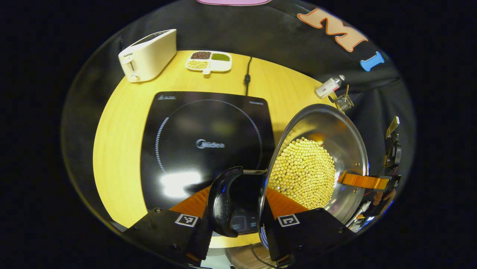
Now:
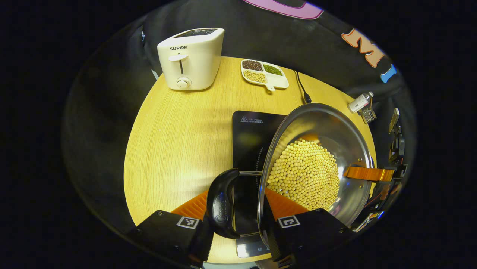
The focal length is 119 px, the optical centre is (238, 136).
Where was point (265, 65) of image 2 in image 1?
[215, 54]
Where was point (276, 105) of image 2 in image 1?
[209, 86]
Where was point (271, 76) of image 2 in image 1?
[216, 62]
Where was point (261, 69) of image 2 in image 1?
[208, 57]
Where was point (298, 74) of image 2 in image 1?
[252, 59]
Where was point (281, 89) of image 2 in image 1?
[221, 72]
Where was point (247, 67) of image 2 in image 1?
[194, 57]
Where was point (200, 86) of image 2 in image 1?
[147, 78]
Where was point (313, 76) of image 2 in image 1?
[272, 60]
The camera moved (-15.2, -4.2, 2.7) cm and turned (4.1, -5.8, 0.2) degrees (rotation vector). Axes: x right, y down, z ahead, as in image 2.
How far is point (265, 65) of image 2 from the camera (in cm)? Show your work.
Match in image 1: (215, 54)
Lens distortion: too large to triangulate
Estimated depth ≈ 35.6 cm
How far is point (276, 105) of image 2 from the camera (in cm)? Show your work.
Match in image 1: (209, 86)
Lens distortion: too large to triangulate
Estimated depth ≈ 29.6 cm
